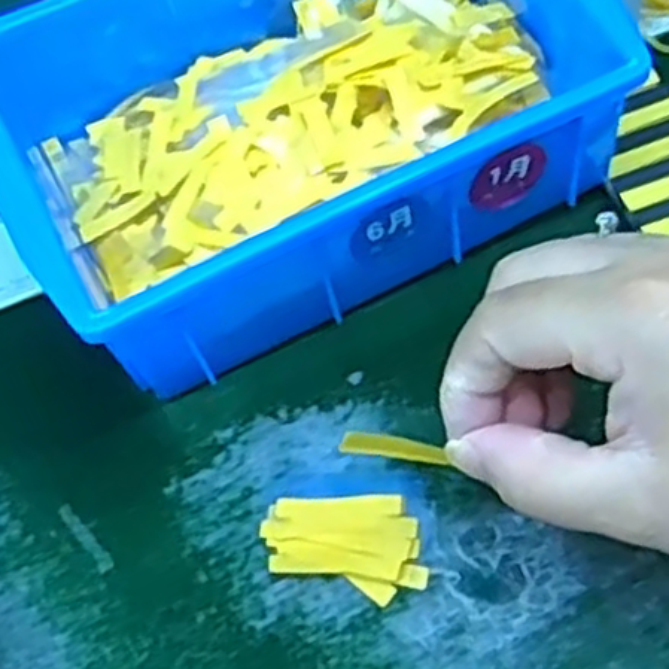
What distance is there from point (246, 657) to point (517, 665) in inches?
3.17

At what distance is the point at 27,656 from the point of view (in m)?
0.318

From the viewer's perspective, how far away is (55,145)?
408 millimetres

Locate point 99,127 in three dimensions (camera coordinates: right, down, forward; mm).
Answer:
(-85, -75, 395)

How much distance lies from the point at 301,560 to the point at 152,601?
0.048 metres

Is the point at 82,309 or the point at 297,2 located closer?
the point at 82,309

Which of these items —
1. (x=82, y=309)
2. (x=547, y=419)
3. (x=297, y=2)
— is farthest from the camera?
(x=297, y=2)

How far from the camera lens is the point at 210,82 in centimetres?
38.9

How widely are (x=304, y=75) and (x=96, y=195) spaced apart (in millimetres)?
86

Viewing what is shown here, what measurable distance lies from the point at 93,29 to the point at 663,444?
0.279 m

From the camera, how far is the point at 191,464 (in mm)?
343

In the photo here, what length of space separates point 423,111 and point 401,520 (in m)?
0.144

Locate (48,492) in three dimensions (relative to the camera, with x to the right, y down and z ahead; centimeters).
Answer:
(-9.2, 5.2, 34.7)

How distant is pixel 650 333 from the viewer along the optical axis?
21.1cm

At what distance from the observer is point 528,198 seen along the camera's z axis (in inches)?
14.00

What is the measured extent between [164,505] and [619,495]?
0.165m

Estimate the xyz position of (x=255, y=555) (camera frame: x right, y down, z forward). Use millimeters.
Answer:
(-24, 69, 323)

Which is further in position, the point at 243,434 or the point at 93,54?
the point at 93,54

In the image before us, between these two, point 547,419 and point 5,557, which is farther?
point 5,557

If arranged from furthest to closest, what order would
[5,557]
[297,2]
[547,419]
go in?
[297,2]
[5,557]
[547,419]

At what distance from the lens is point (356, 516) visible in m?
0.320

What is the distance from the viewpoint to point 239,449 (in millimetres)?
344

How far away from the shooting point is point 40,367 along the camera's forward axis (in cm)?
36.7
